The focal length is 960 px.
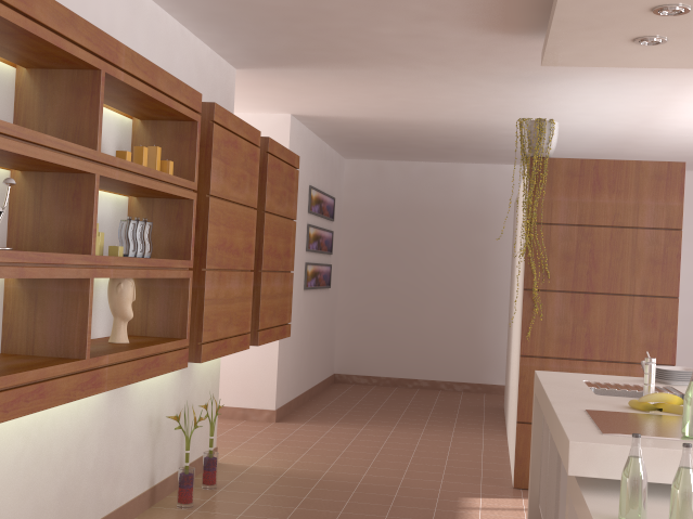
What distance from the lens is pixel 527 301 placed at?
19.0ft

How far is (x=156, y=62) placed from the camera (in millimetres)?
4677

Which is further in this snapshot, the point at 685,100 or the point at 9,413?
the point at 685,100

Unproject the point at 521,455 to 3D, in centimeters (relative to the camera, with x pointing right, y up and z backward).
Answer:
(105, -118, -578)

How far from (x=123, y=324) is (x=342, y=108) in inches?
157

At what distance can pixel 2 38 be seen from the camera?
8.99ft

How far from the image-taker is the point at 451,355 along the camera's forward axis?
10533mm

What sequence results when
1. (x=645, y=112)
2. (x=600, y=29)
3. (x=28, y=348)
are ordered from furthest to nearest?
(x=645, y=112) → (x=600, y=29) → (x=28, y=348)

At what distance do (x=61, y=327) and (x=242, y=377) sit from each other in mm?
4725

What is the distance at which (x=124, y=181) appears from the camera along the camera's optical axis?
3371mm

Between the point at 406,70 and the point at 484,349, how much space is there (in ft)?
17.0

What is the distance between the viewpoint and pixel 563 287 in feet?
18.9

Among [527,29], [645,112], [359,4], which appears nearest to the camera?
[359,4]

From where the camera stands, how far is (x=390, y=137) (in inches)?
347

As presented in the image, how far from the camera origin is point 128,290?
12.3 ft

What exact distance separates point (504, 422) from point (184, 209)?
503cm

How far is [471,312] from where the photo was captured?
34.5 ft

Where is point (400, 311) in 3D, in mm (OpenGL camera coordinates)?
(598, -575, -10624)

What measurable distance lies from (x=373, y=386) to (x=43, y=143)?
8072 mm

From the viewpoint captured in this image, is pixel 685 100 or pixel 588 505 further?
pixel 685 100

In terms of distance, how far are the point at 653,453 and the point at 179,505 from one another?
9.30 feet

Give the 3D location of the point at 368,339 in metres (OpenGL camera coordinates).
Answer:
(0.24, -0.89, -10.67)

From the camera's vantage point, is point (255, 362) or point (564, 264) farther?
point (255, 362)
